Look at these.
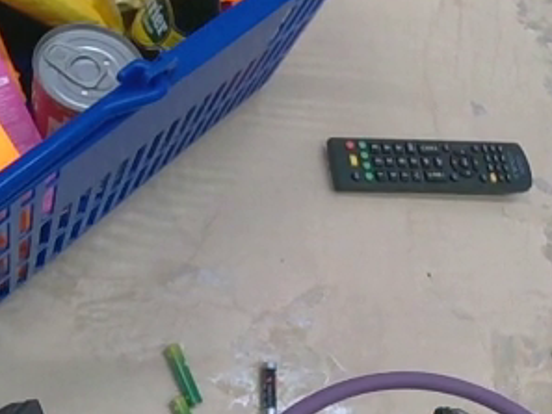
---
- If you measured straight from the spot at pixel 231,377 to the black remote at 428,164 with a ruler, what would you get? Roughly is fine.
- approx 25 centimeters
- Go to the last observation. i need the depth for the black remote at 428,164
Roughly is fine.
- Looks like 62 centimeters.
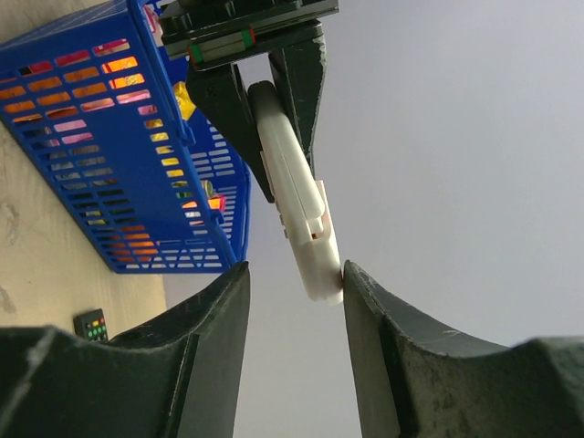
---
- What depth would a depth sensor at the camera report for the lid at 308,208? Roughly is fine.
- The lid at 308,208 sits about 13 centimeters away.
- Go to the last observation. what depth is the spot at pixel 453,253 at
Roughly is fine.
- 69 centimeters, roughly.
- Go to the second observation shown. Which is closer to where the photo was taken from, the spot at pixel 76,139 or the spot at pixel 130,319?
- The spot at pixel 76,139 is closer to the camera.
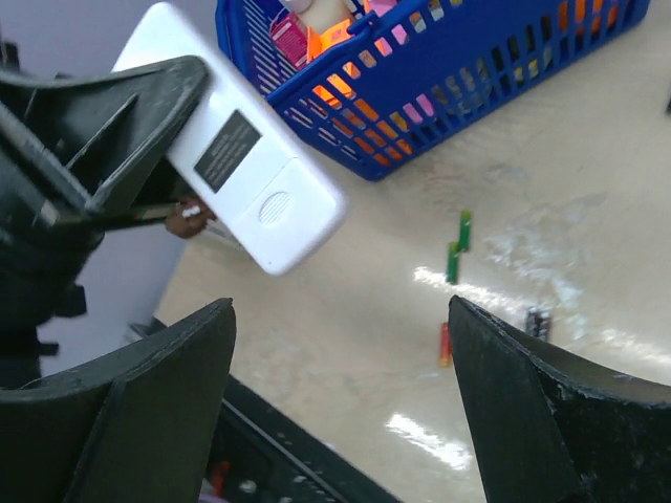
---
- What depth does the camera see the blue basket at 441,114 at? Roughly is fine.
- The depth is 44 centimeters.
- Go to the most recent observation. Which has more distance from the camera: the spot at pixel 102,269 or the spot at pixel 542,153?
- My answer is the spot at pixel 102,269.
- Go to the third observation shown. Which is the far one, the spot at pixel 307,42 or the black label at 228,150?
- My answer is the spot at pixel 307,42.
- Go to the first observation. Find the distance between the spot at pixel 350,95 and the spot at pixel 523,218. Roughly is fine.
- They're about 19 centimeters apart.
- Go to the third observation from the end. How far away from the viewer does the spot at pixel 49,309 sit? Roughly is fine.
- The spot at pixel 49,309 sits about 47 centimeters away.
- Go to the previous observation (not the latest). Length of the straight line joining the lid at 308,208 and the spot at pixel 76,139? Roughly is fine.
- About 39 centimeters.
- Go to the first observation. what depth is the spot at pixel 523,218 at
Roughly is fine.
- It's 65 centimeters away.
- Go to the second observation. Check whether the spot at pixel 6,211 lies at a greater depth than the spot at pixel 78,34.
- Yes
